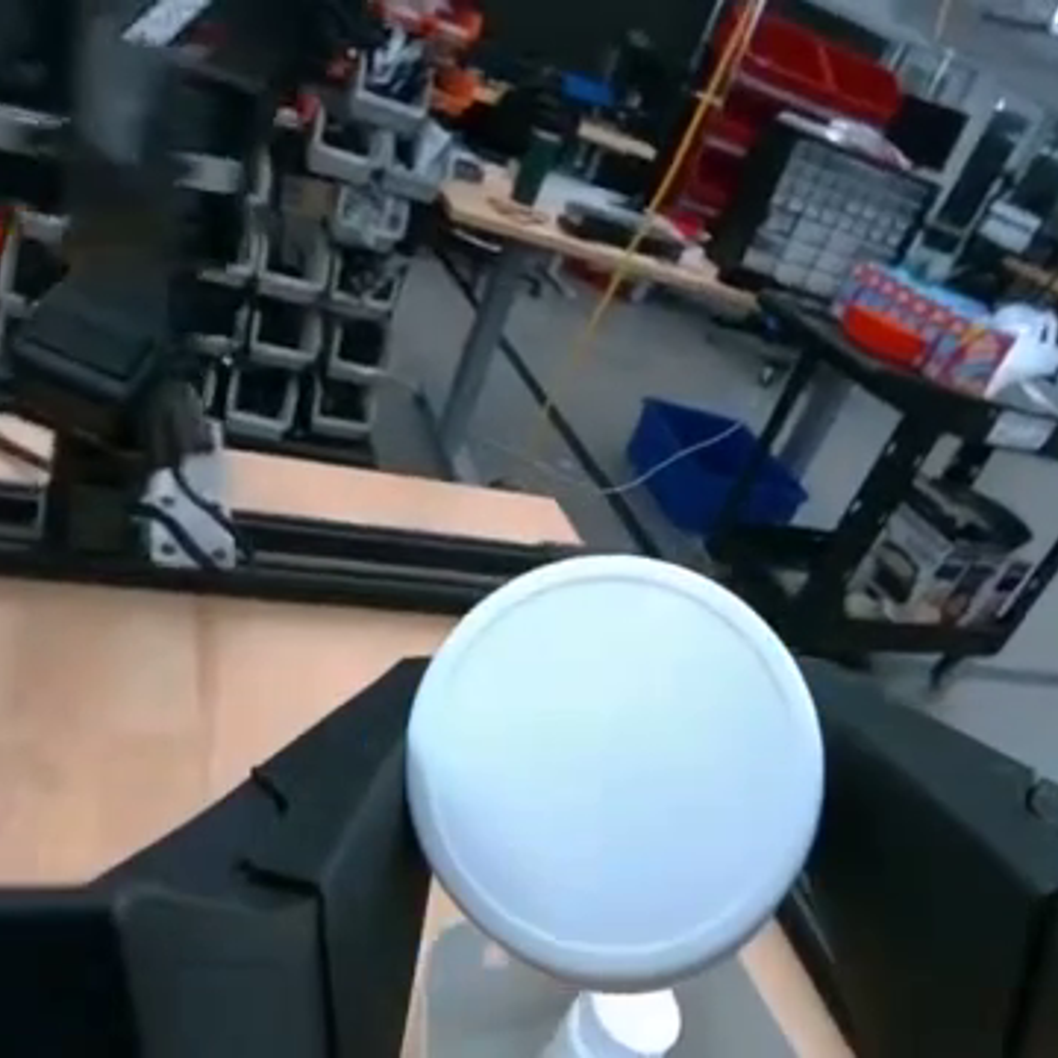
The round cap at (615, 733) has a width of 3.4 cm.
The round cap at (615, 733) sits 7.8 cm from the camera.
